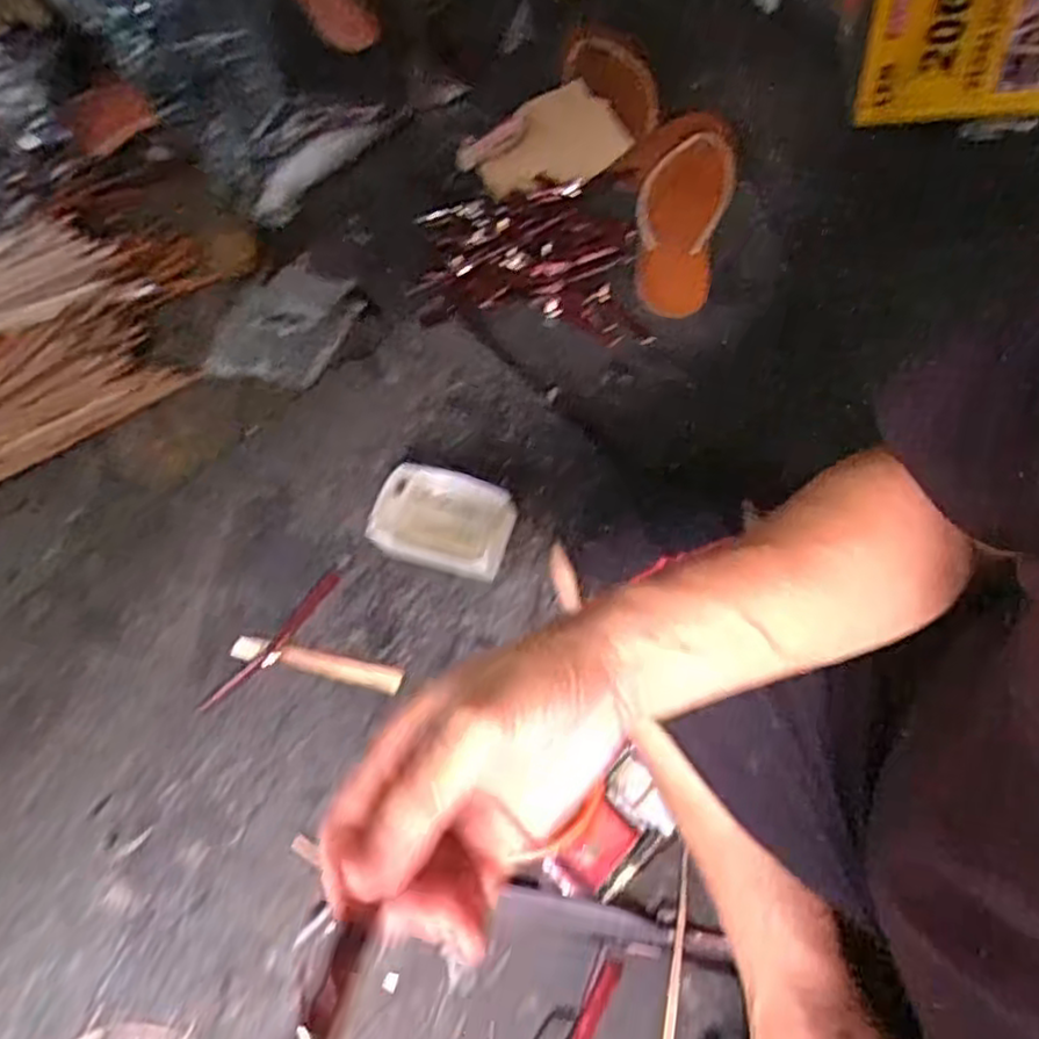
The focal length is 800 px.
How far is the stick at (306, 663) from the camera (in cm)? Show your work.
Opposite edges: (233, 643), (402, 684)
Actual size ≈ 13.7 cm
Size in pixels = sqrt((402 - 233)^2 + (684 - 643)^2) = 174 px
Depth = focal length * actual size / size in pixels = 800 * 13.7 / 174 = 63.0 cm
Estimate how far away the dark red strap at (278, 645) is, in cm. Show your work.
Opposite edges: (342, 571), (208, 711)
Actual size ≈ 15.5 cm
Size in pixels = sqrt((342 - 208)^2 + (711 - 571)^2) = 194 px
Depth = focal length * actual size / size in pixels = 800 * 15.5 / 194 = 63.9 cm
